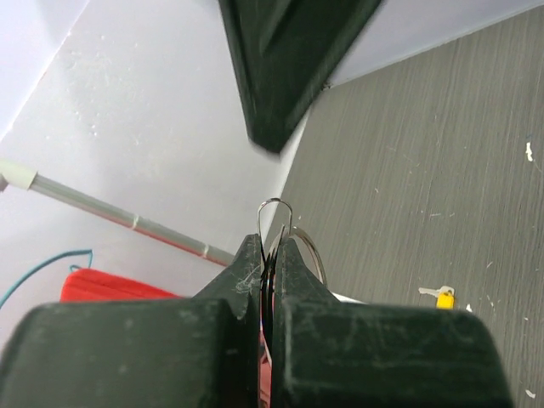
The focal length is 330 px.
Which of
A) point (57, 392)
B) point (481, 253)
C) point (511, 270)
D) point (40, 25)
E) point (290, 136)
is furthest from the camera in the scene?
point (40, 25)

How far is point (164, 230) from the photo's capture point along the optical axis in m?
0.48

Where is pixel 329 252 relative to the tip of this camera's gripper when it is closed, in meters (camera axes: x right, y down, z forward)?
(0.117, 0.079, 0.525)

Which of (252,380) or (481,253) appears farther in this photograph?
(481,253)

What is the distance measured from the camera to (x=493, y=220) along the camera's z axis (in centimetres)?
46.0

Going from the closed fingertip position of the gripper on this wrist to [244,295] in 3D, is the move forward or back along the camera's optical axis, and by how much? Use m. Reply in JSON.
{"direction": "back", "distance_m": 0.068}

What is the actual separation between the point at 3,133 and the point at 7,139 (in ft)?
0.04

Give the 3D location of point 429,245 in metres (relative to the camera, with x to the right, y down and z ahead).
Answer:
(0.246, 0.062, 0.518)

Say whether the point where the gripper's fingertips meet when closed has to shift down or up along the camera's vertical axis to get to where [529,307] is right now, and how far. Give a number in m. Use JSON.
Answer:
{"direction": "down", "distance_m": 0.104}

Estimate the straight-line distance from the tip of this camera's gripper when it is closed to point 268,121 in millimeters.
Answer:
58

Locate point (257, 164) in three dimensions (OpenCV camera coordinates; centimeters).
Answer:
(-3.8, -10.9, 88.6)

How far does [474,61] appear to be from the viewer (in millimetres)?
595

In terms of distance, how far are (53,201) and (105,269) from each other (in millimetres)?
166

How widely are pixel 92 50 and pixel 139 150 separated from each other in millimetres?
213

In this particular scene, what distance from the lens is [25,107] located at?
0.60m

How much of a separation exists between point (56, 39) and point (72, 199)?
409mm

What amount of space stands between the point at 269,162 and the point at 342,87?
0.28 metres

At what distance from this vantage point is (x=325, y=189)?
0.76 m

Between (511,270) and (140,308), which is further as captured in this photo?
(511,270)

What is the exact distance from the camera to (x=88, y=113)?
65.9 centimetres

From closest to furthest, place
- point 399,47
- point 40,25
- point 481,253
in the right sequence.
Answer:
point 481,253, point 40,25, point 399,47

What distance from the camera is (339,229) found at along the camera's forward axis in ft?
2.23

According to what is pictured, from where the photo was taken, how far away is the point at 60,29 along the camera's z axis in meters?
0.63

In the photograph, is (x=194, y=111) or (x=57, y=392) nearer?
(x=57, y=392)

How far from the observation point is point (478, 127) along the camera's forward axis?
1.755 ft

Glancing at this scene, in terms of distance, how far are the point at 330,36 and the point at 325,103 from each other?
85.7 cm

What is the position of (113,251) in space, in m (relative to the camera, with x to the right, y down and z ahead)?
(-0.329, 0.094, 0.685)
